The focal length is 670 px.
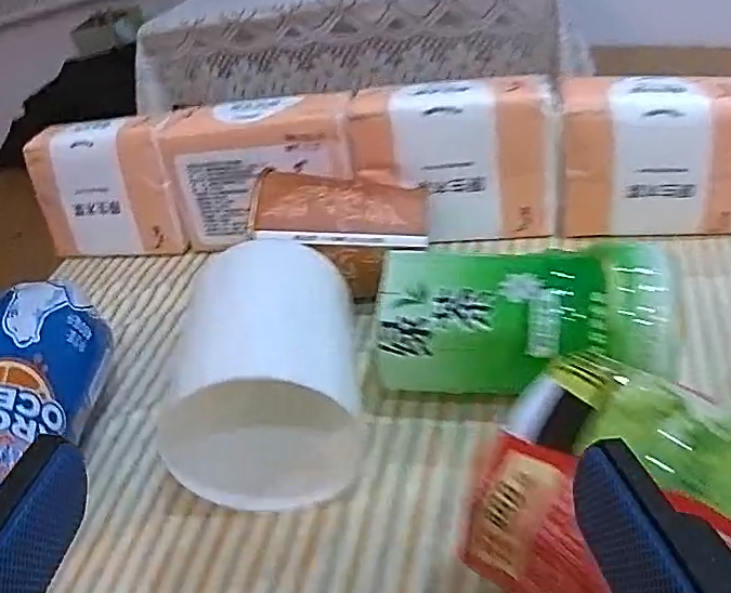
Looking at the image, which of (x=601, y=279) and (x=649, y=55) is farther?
(x=649, y=55)

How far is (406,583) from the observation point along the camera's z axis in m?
0.22

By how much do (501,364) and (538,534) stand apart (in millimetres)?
98

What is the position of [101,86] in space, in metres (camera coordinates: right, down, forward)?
(-0.579, -0.460, 1.335)

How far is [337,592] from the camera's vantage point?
224 mm

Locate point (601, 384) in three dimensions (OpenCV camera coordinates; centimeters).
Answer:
(6.7, 2.5, 18.0)

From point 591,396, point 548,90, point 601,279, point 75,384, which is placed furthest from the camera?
point 548,90

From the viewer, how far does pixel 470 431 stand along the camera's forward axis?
0.28 meters

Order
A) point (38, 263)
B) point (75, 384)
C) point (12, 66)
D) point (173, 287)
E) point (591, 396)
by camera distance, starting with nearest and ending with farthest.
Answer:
point (591, 396) → point (75, 384) → point (173, 287) → point (38, 263) → point (12, 66)

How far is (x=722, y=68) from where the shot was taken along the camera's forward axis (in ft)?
4.53

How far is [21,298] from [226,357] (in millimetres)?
128

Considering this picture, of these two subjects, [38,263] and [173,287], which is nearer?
[173,287]

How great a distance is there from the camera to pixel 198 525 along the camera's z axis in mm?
255

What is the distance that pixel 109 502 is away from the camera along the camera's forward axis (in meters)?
0.27

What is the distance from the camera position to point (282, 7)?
1.00m

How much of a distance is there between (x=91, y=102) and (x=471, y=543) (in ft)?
4.68

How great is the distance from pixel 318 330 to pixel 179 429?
6.3cm

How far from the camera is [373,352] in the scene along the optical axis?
1.066 feet

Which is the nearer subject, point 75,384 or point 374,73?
point 75,384

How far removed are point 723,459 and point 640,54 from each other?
5.340ft

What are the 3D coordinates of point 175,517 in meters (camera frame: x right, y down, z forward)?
(-0.077, 0.092, 0.258)

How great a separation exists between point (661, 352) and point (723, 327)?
95 millimetres

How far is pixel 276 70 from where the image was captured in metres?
1.06
